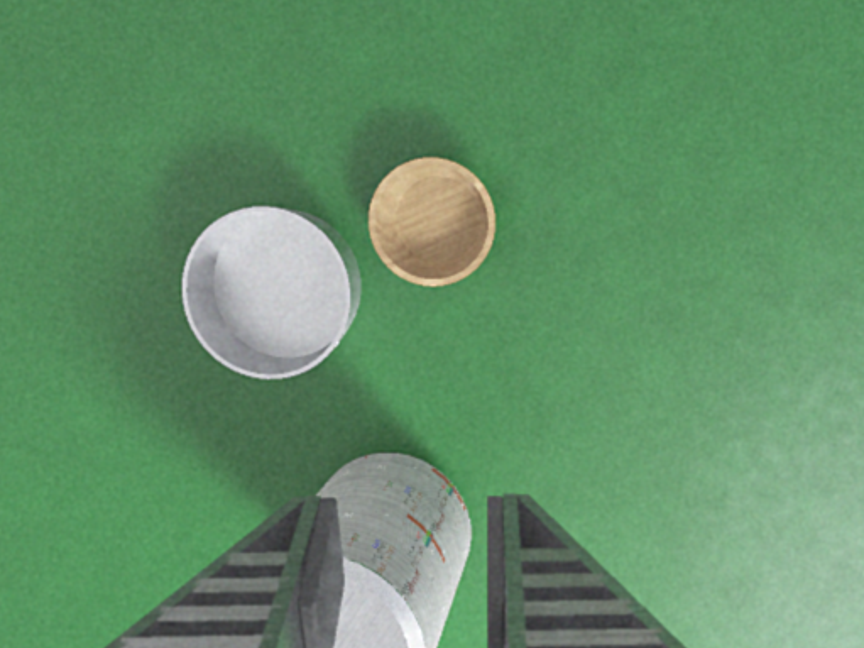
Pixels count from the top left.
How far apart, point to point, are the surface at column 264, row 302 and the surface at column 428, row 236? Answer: 8.1cm.
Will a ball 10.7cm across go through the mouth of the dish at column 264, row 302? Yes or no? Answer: No.
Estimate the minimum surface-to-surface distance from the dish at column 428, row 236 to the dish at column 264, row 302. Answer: 1.3cm.
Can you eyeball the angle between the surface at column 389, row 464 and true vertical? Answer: 0°.
